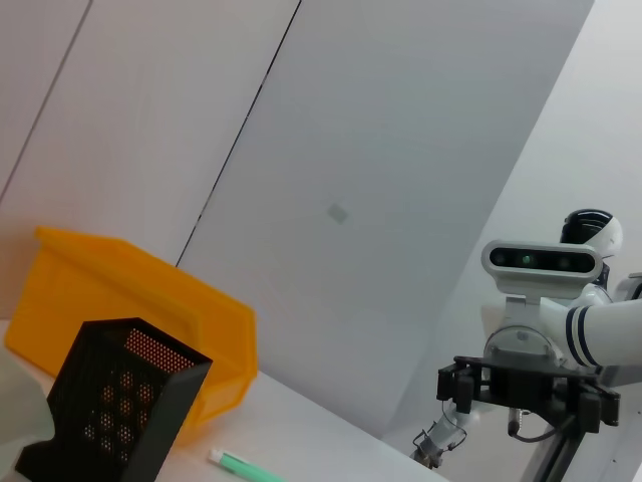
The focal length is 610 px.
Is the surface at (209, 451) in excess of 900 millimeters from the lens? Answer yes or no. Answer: no
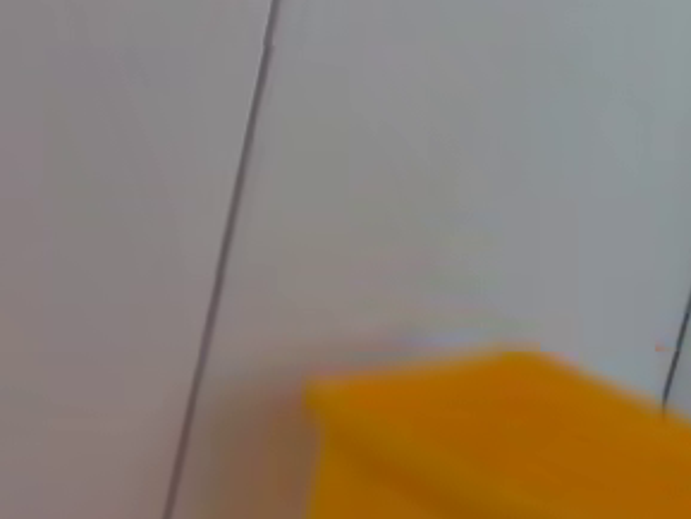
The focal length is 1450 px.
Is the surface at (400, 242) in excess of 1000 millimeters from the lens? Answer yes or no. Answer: no
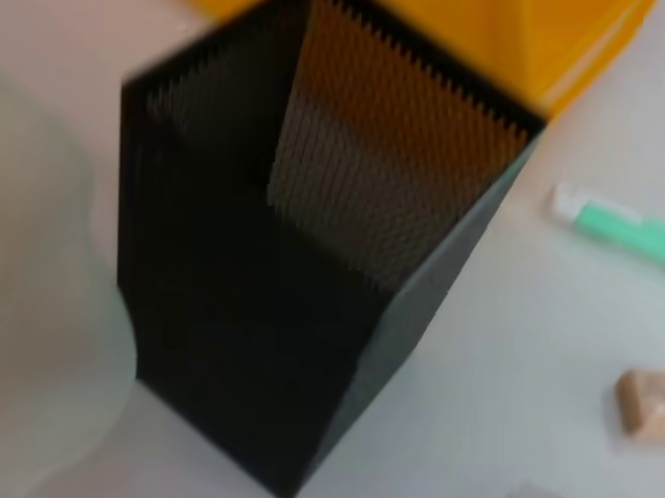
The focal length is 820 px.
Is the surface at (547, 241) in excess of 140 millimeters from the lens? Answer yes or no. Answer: yes
